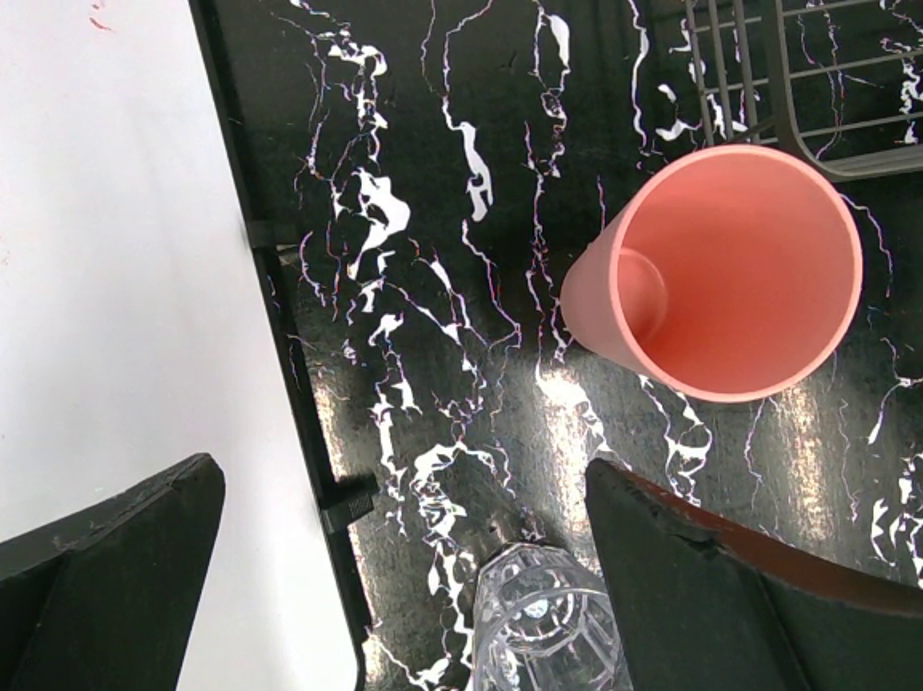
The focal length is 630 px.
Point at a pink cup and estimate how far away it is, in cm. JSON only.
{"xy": [717, 288], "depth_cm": 28.4}
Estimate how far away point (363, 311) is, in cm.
33.9
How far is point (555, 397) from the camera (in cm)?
34.3
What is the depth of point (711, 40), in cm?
33.0
